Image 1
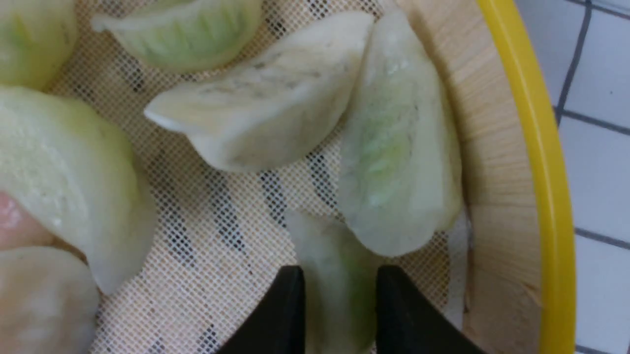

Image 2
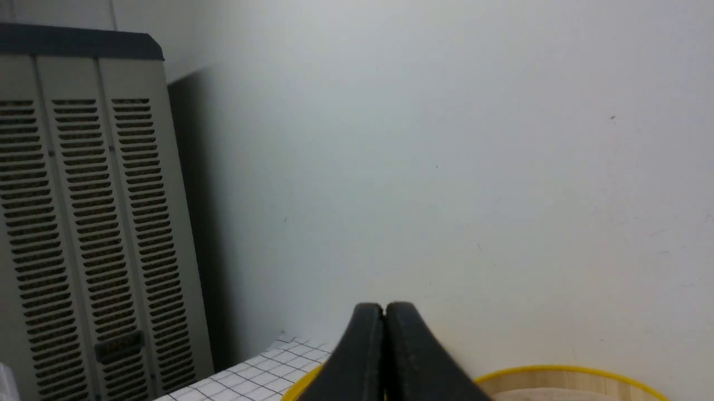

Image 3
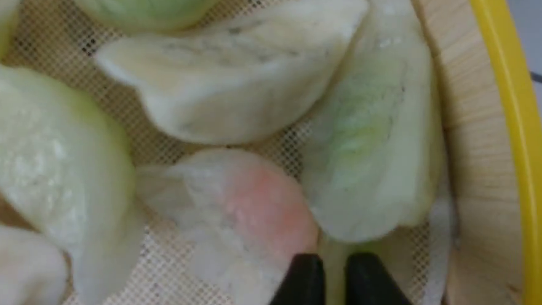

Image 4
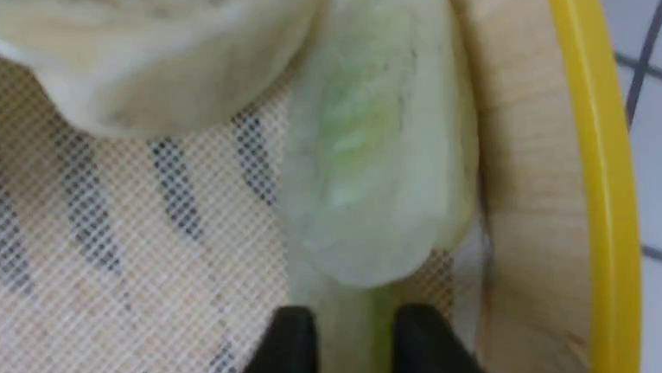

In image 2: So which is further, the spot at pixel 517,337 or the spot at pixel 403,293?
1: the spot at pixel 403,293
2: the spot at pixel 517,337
1

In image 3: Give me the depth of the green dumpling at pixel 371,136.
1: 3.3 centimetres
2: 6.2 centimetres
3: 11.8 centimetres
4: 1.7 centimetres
3

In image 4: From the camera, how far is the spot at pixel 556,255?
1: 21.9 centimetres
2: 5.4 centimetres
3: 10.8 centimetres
3

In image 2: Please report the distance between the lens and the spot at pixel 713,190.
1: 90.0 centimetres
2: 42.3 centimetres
2

